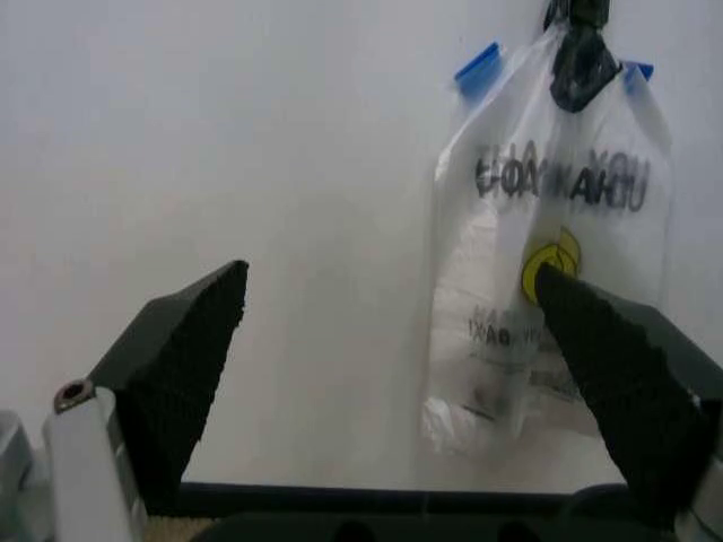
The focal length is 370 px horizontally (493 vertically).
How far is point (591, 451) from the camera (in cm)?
57.3
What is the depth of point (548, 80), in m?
0.403
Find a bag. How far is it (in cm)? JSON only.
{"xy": [540, 183], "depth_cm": 41.0}
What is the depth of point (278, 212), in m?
0.468
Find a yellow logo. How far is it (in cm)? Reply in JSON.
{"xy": [560, 254], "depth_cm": 45.1}
